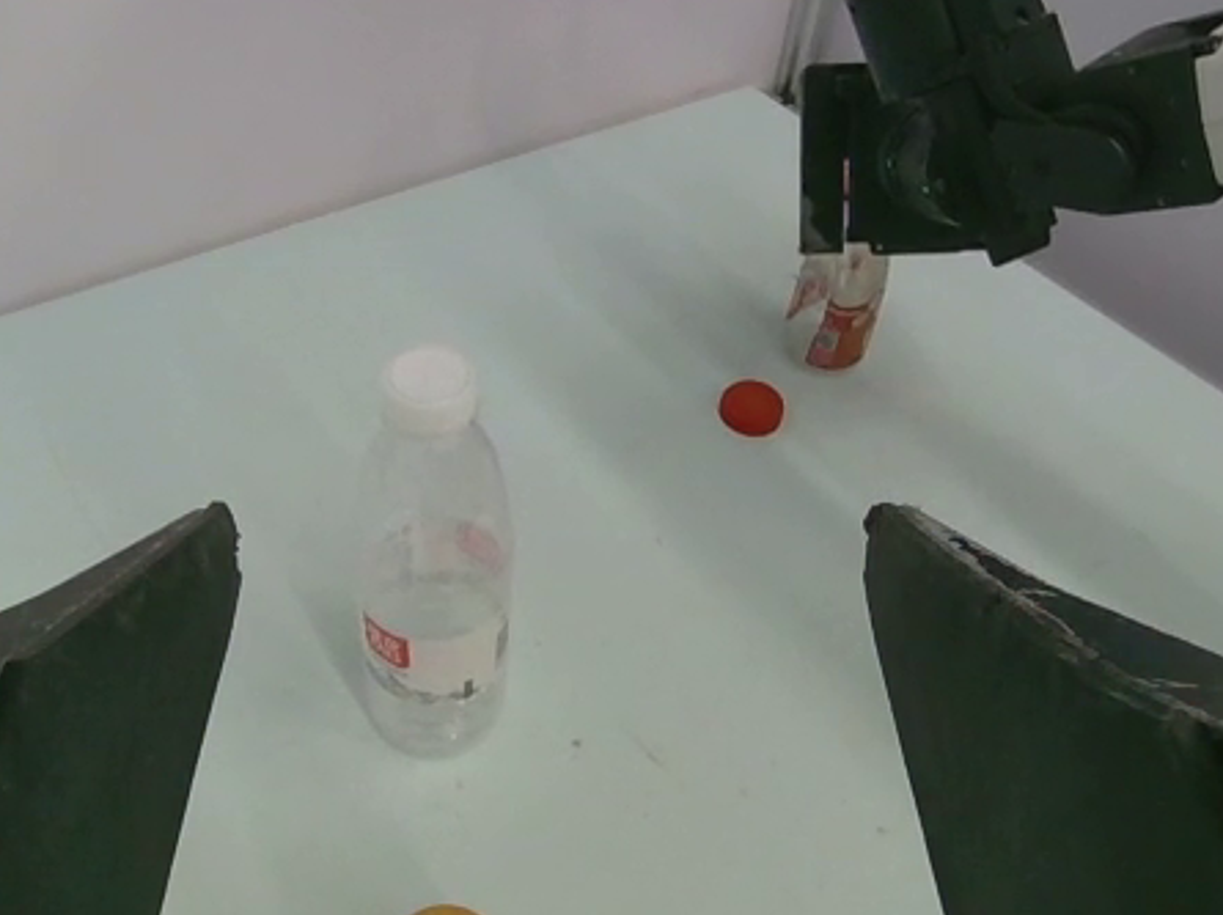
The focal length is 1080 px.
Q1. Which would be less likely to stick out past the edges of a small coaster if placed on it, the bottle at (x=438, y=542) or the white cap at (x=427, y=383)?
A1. The white cap

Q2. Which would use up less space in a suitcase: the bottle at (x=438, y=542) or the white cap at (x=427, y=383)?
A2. The white cap

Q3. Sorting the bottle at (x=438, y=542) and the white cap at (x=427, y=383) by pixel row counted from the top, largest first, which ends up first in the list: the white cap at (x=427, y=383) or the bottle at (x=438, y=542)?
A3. The bottle

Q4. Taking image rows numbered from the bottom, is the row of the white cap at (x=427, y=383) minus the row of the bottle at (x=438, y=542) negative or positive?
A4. Positive

